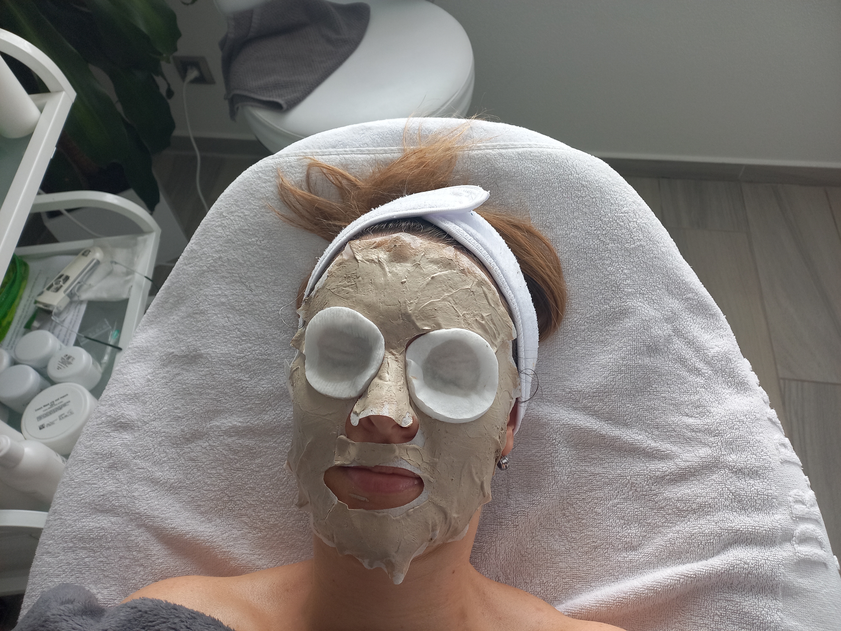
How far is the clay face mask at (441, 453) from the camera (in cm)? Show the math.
Edges: (400, 231), (400, 583)
Real size ≈ 21.6 cm
Size in pixels = 583 - 231 = 352 px
Focal length ≈ 610 px
Depth = focal length · real size / size in pixels = 610 · 21.6 / 352 = 37.4 cm
